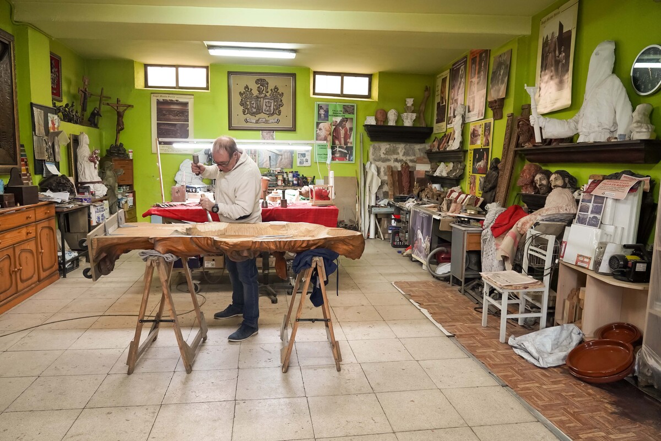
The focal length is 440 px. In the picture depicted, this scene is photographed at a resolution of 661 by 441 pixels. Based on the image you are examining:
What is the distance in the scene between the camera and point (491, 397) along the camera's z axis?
281 cm

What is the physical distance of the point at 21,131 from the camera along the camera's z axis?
5121 mm

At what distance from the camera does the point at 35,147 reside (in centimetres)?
529

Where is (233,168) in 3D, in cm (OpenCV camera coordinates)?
(-83, -44, 371)

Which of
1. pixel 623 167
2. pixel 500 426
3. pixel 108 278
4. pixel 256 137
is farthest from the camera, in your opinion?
pixel 256 137

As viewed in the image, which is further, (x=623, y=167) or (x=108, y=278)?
(x=108, y=278)

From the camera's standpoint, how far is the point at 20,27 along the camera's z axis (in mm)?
5055

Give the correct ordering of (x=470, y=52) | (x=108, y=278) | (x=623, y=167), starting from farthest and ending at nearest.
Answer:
(x=470, y=52) > (x=108, y=278) > (x=623, y=167)

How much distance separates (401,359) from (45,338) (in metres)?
2.91

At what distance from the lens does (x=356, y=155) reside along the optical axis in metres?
8.22

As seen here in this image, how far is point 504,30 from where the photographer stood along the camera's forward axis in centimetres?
495

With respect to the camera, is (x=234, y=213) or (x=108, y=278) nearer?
(x=234, y=213)

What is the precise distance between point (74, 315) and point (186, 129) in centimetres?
439

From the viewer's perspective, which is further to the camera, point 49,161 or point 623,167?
point 49,161

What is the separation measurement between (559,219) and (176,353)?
3.40 m

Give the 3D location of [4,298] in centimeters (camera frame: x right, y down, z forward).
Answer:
(-310, 74, 413)

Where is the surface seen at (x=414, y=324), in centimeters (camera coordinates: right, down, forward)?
(78, 97, 404)

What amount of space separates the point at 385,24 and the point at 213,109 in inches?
153

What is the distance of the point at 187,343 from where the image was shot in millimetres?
3539

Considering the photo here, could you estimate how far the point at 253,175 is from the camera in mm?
3709

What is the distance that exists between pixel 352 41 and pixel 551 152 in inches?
105

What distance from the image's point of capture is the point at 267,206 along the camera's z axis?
5410 mm

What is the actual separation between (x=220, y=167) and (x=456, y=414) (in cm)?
259
